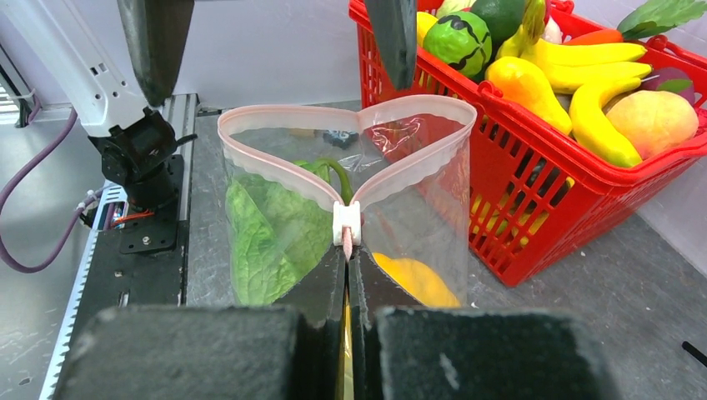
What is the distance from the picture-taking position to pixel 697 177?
524mm

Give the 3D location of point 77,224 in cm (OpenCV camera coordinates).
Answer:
(-39.1, 3.3, 51.0)

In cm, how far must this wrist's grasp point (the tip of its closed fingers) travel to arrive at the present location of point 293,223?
3.7

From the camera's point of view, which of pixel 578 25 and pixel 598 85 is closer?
pixel 598 85

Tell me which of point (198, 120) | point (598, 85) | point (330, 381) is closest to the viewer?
point (330, 381)

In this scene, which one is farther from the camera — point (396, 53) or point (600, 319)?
point (600, 319)

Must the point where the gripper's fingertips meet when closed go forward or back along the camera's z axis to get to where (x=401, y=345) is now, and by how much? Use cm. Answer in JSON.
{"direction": "back", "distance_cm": 11.7}

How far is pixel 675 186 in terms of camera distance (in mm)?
548

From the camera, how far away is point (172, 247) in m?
0.49

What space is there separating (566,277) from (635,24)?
34.8 cm

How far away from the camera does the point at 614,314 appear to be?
0.46 meters

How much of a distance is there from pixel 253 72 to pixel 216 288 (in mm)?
491

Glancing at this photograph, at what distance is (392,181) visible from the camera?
15.9cm

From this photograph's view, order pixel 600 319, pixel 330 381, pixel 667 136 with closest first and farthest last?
pixel 330 381
pixel 667 136
pixel 600 319

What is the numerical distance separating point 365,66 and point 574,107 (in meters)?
0.31

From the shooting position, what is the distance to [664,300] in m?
0.48

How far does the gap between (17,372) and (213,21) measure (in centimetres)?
61.2

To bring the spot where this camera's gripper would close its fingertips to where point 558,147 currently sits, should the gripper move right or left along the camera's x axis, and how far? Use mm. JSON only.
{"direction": "right", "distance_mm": 179}

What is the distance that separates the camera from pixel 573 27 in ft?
1.78

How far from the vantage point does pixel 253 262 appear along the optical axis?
0.20m

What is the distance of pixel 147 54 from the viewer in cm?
9.9

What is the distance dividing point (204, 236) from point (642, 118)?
54.2 centimetres

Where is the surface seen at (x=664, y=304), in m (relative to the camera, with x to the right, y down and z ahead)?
(0.417, 0.138, 0.475)

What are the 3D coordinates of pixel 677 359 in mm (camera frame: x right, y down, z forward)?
(386, 188, 425)

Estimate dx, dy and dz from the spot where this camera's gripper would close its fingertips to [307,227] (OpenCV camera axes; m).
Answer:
(-0.019, -0.005, 0.019)

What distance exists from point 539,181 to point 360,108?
0.48 meters

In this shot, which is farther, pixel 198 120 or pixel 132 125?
pixel 198 120
